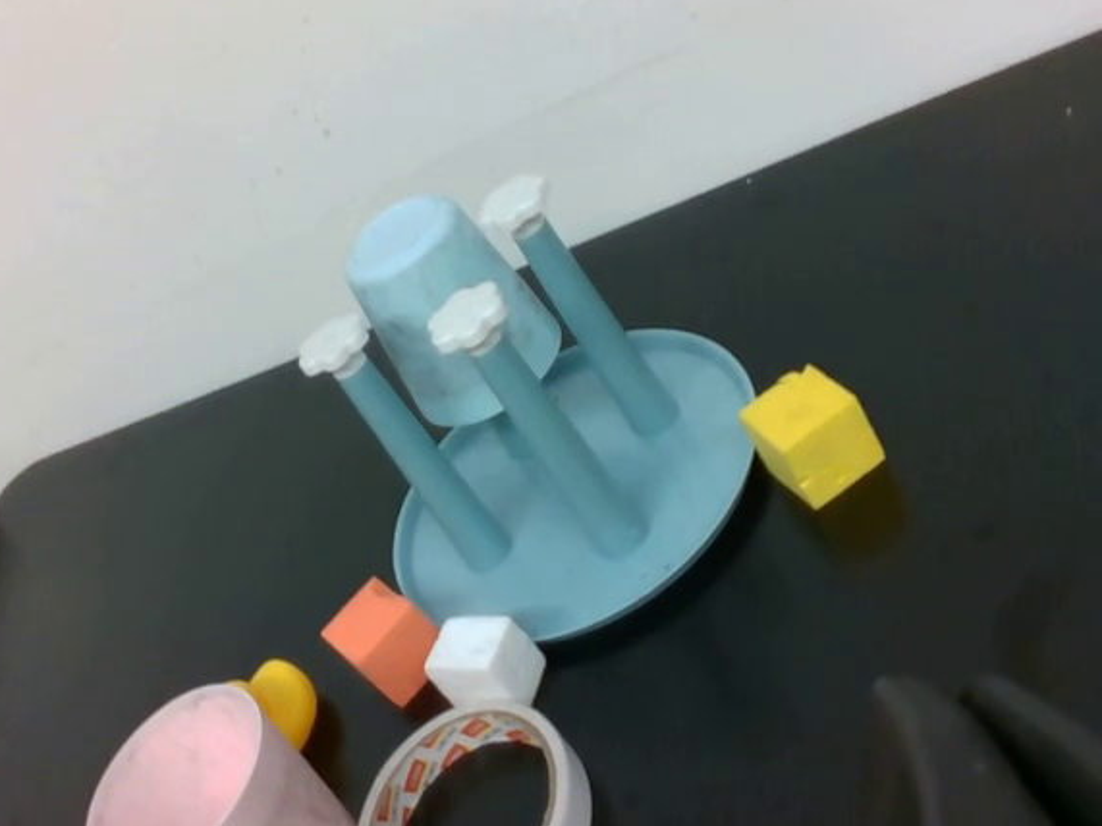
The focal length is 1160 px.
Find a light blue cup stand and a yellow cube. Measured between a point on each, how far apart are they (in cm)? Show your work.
Light blue cup stand: pixel (589, 471), depth: about 40.7 cm
Yellow cube: pixel (807, 425), depth: about 38.4 cm
Gap across the image: about 7.1 cm
Depth gap = 40.7 - 38.4 = 2.3 cm
Distance = sqrt(gap across the image^2 + depth gap^2) = sqrt(7.1^2 + 2.3^2) = 7.5 cm
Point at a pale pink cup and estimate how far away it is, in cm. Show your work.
Location: (207, 801)
Edges: (99, 786), (325, 786)
Apparent span = 325 - 99 = 226 px
True span: about 7.0 cm
Distance from the camera = focal length * true span / apparent span = 1160 * 7.0 / 226 = 35.9 cm
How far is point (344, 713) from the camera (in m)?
0.450
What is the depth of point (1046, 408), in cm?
37.3
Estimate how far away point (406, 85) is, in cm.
55.6
